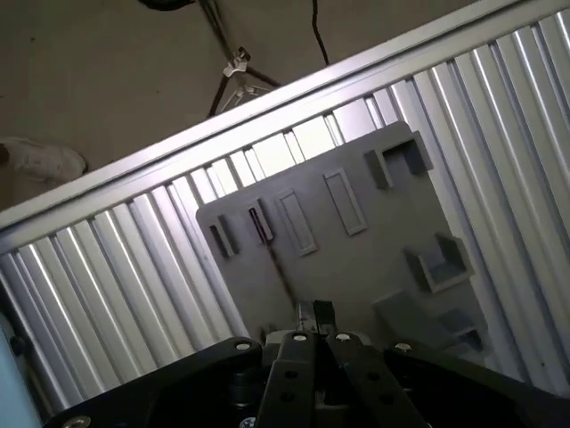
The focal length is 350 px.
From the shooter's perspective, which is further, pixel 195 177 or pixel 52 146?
pixel 52 146

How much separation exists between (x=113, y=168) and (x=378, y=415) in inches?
12.34

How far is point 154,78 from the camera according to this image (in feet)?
3.51

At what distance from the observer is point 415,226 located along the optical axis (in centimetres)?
31.6

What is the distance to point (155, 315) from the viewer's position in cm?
33.1

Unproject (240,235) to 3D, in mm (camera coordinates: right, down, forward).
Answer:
(-40, 16, 316)

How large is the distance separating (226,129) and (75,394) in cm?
29.2

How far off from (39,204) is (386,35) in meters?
1.06

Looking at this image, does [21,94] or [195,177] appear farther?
[21,94]

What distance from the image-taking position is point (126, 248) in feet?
1.07

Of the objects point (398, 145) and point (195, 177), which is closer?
point (398, 145)

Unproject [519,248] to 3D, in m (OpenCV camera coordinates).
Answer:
(0.217, 0.028, 0.324)

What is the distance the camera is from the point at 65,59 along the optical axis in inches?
42.17

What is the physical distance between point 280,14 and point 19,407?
3.608 ft

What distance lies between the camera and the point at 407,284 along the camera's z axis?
32.0cm

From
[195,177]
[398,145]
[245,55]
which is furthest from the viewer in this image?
[245,55]

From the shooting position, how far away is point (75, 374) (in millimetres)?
335

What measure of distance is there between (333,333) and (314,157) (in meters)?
0.21

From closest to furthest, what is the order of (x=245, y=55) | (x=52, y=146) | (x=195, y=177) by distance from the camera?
1. (x=195, y=177)
2. (x=245, y=55)
3. (x=52, y=146)

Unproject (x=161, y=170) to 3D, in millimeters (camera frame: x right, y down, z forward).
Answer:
(-113, -43, 320)

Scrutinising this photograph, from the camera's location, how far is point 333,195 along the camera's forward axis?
307 millimetres

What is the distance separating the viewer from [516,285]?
326mm

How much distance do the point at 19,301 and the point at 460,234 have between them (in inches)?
16.48
